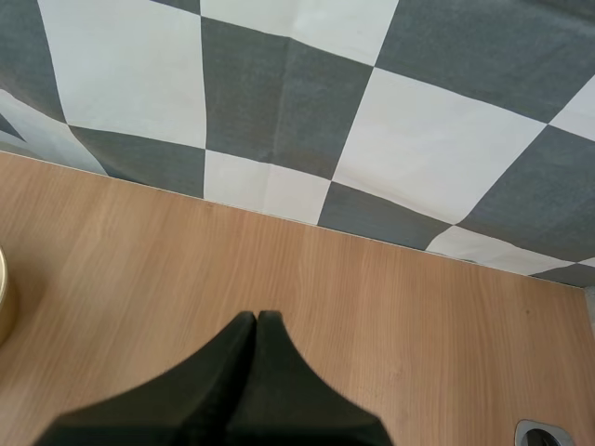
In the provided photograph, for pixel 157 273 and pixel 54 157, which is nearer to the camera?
pixel 157 273

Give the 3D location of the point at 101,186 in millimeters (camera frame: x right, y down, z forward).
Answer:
(-260, -53, 470)

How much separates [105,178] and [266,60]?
0.28 metres

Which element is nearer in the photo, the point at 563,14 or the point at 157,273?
the point at 563,14

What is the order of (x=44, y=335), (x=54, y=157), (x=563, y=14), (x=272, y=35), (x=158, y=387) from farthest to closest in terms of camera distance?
(x=54, y=157)
(x=44, y=335)
(x=272, y=35)
(x=563, y=14)
(x=158, y=387)

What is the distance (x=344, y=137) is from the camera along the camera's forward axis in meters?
0.38

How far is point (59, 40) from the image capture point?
0.35m

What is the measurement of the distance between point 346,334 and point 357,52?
0.31 meters

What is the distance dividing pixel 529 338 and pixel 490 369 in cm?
7.7

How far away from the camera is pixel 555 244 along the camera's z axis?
1.352ft

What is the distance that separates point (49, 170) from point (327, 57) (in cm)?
39.1

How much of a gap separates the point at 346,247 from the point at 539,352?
0.29 meters

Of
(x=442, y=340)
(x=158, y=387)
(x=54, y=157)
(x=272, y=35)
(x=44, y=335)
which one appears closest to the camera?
(x=158, y=387)

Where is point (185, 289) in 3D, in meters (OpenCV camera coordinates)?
(-0.136, 0.075, 0.428)

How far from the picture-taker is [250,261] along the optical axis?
457mm

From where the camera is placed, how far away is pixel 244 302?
0.43 m

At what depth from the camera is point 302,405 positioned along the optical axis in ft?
0.20

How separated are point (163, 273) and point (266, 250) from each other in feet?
0.42

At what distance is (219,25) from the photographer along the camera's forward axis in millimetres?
312

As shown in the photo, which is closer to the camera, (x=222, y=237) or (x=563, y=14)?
(x=563, y=14)

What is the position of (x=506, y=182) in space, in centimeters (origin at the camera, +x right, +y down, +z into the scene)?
(20.9, -4.5, 36.2)

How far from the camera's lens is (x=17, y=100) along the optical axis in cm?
42.4

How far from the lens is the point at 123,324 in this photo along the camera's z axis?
399mm
